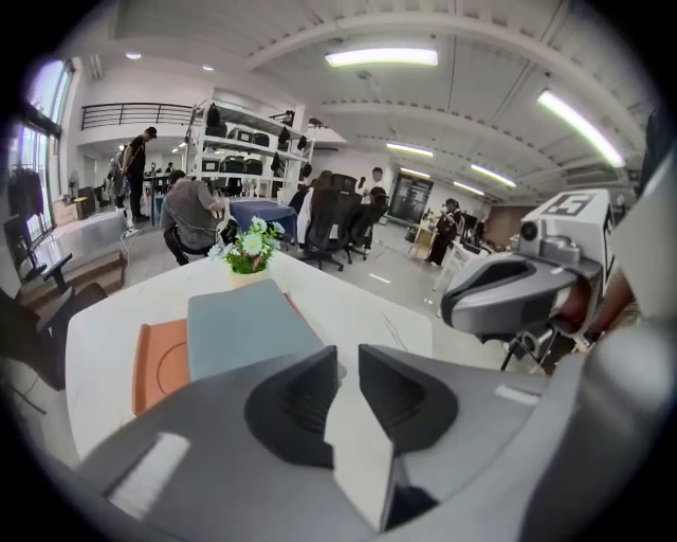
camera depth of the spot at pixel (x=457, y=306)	0.09 meters
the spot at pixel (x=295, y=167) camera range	2.99 meters
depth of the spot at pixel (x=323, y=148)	4.78 meters
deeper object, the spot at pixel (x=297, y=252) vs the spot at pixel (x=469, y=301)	the spot at pixel (x=297, y=252)
